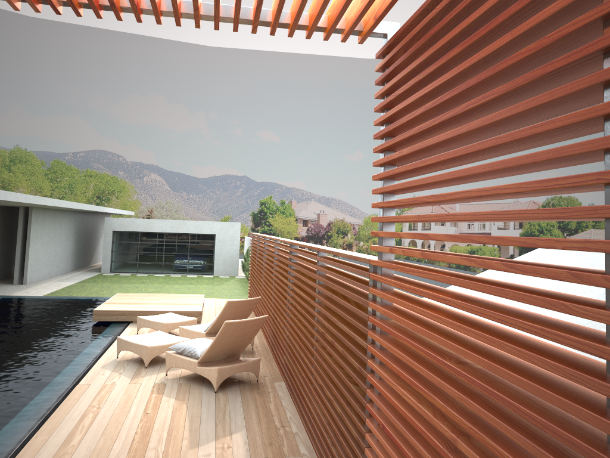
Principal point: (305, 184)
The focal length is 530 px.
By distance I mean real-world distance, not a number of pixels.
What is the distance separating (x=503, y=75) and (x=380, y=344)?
1807mm

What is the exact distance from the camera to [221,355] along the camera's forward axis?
6.40 meters

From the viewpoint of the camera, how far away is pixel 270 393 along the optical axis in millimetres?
6080

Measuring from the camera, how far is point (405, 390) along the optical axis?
8.44 ft

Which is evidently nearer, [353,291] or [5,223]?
[353,291]

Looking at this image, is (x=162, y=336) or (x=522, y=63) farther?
(x=162, y=336)

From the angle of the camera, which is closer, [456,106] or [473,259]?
[473,259]

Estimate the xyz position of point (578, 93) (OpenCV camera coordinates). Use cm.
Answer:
(75, -25, 145)

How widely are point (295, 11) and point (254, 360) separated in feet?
15.5

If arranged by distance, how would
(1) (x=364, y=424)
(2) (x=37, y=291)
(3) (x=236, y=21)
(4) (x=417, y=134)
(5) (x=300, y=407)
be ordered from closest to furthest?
1. (4) (x=417, y=134)
2. (3) (x=236, y=21)
3. (1) (x=364, y=424)
4. (5) (x=300, y=407)
5. (2) (x=37, y=291)

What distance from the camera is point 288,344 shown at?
21.7 feet

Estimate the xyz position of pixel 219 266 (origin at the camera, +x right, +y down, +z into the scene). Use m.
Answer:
(-4.42, 4.24, 27.24)

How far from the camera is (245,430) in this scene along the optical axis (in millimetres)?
4952

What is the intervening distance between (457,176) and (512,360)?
0.71 meters

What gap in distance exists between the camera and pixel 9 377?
632 cm

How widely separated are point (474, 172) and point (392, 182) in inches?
47.2

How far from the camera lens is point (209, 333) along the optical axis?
795 centimetres

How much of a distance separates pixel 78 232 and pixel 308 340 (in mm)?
25082

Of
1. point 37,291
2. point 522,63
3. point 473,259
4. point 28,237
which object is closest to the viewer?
point 522,63

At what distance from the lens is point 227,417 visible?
5.27m

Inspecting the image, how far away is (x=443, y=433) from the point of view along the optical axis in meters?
2.11

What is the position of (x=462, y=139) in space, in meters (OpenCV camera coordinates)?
(0.66, -0.19, 2.22)

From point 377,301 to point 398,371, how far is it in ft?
1.83
